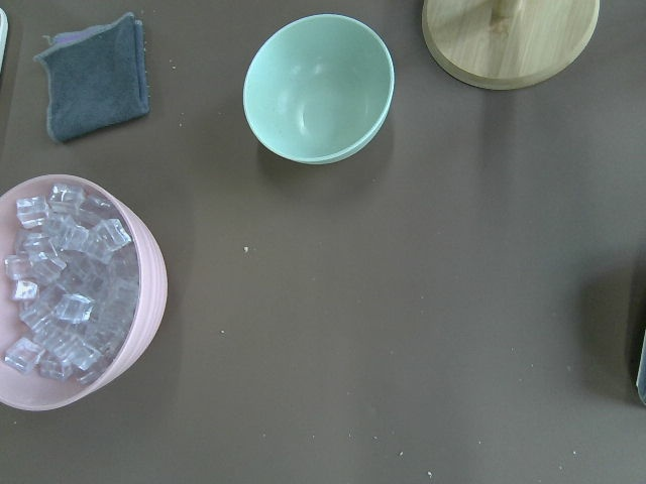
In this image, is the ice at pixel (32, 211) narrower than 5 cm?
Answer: yes
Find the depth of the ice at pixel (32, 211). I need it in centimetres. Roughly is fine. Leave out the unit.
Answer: 43
